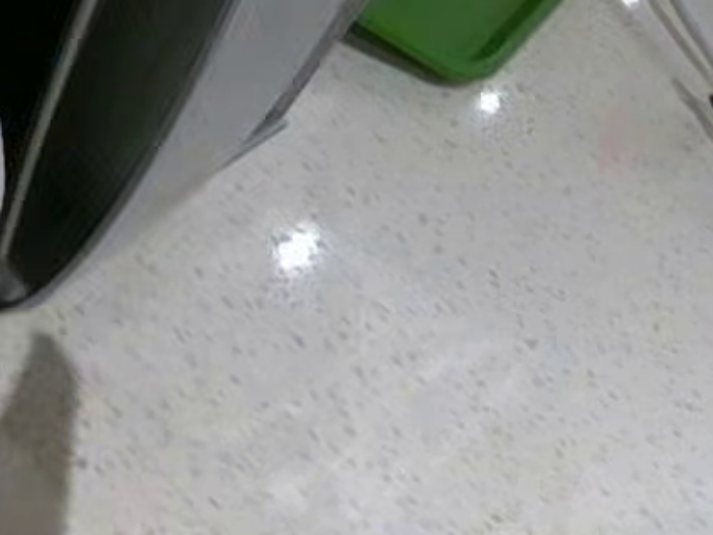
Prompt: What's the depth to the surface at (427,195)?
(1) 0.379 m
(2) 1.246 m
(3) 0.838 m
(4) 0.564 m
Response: (1)

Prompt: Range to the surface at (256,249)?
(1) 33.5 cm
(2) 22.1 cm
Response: (1)

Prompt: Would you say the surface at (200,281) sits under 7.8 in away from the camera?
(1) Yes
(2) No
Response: (2)

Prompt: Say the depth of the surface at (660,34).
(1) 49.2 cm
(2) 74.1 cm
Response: (1)

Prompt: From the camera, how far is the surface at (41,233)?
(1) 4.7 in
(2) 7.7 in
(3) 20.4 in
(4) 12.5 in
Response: (2)

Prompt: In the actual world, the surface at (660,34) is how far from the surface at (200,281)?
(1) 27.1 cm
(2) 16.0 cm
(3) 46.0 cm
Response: (1)

